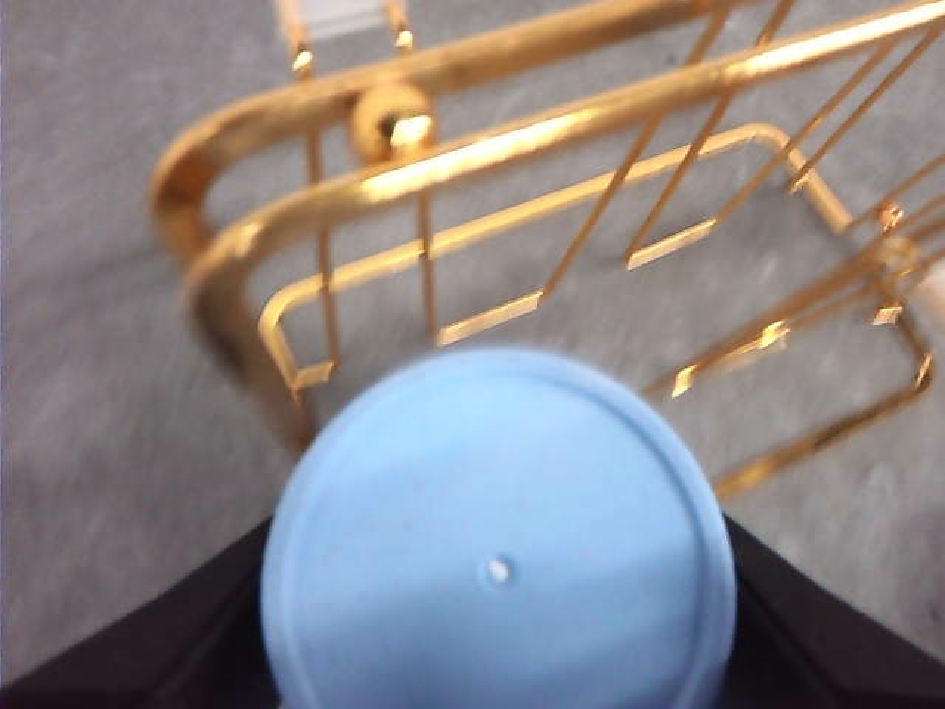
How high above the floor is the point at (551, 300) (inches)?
0in

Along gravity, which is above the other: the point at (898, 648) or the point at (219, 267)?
The point at (898, 648)

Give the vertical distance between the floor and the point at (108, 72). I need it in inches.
0in

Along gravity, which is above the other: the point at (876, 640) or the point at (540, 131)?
The point at (876, 640)

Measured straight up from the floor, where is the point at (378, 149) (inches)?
6in

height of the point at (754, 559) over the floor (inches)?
6in

